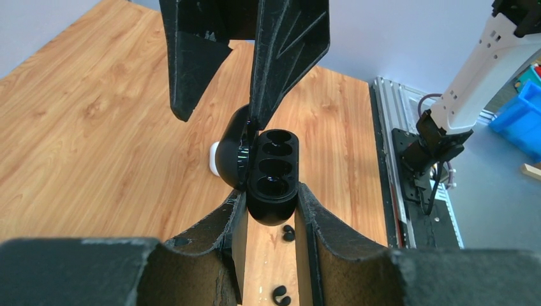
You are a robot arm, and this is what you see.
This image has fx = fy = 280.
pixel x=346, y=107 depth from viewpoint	68 cm
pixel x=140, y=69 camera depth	56 cm
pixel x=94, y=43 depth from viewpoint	57 cm
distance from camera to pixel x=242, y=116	15 cm
